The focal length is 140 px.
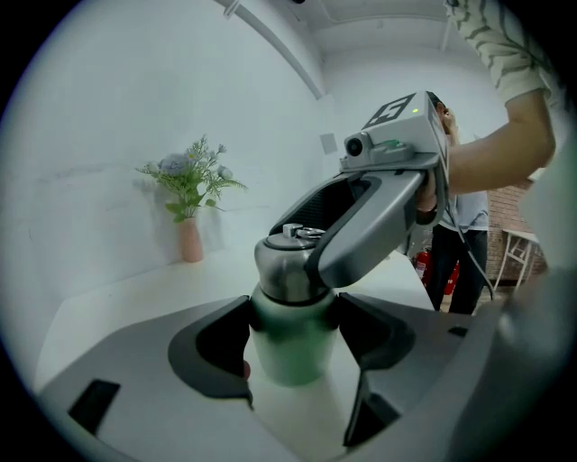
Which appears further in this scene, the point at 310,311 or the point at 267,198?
the point at 267,198

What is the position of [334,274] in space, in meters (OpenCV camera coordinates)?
(0.020, 0.019, 0.055)

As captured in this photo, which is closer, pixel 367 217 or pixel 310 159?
pixel 367 217

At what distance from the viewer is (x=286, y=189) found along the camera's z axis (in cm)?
79.6

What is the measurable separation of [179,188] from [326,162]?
4.656ft

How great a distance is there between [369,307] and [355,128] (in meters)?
1.640

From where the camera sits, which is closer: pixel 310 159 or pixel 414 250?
pixel 414 250

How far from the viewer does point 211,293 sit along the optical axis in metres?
0.230

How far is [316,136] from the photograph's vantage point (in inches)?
45.13

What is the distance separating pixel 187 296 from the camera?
211 millimetres

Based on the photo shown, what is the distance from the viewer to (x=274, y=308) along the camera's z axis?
0.282 feet

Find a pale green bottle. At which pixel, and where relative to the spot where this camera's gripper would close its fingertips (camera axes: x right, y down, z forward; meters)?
(288, 352), offset (-0.008, 0.042, -0.024)

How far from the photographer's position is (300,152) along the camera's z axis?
0.909 meters

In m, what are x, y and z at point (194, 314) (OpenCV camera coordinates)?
(-0.057, 0.051, 0.064)

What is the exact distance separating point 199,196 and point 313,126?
1.226 meters

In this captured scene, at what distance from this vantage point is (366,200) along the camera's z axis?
71 millimetres

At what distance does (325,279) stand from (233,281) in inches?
11.01

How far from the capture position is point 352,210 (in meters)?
0.071
